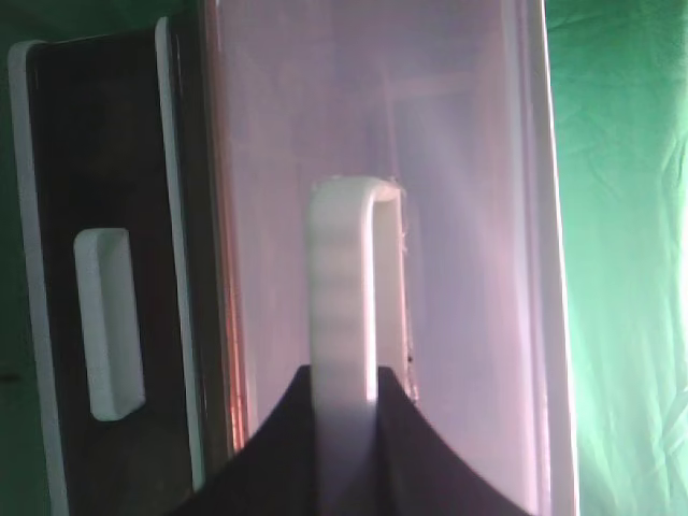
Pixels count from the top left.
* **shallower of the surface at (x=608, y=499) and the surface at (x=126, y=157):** the surface at (x=126, y=157)
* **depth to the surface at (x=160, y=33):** 12 inches
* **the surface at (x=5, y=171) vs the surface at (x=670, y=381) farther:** the surface at (x=670, y=381)
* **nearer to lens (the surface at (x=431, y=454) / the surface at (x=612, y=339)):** the surface at (x=431, y=454)
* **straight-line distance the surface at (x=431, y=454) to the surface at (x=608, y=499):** 20 inches
